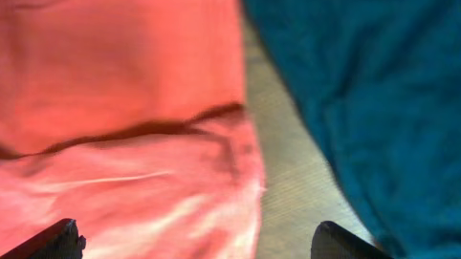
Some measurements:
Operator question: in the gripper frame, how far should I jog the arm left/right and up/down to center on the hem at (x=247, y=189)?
33 millimeters to the right; 56 millimeters down

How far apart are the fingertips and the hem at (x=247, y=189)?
118 millimeters

